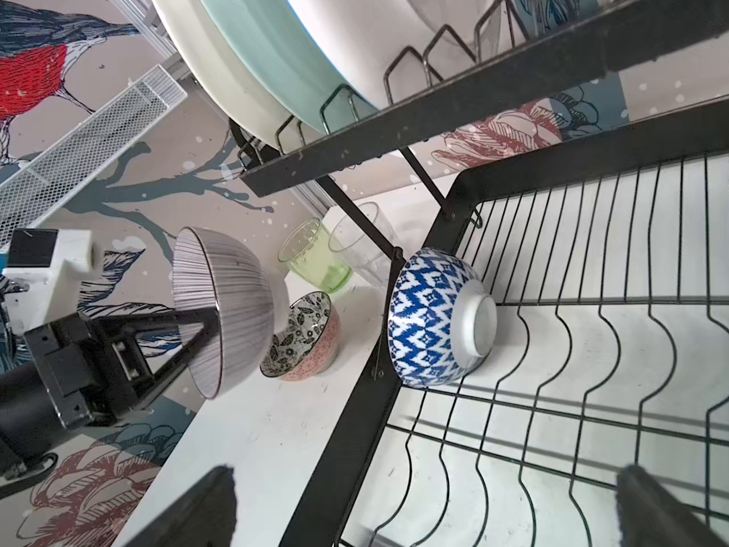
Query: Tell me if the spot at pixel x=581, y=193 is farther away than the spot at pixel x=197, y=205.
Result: No
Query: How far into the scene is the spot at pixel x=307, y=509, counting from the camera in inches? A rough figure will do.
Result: 12 inches, roughly.
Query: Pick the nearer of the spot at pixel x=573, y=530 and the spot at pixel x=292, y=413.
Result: The spot at pixel x=573, y=530 is nearer.
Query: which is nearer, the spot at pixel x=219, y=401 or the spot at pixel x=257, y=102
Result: The spot at pixel x=257, y=102 is closest.
